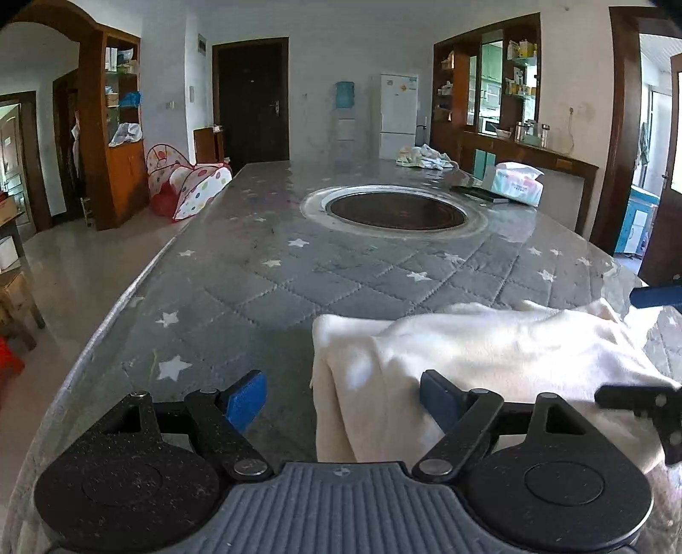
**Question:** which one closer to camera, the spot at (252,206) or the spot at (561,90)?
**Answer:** the spot at (252,206)

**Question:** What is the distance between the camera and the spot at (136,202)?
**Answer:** 2.9 m

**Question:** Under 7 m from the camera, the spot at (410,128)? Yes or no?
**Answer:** yes

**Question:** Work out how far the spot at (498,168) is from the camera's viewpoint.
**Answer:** 0.6 m

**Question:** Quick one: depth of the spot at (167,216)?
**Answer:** 2.7 m

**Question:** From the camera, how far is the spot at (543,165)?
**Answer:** 1.5 m

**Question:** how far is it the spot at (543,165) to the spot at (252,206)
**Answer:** 1.8 m

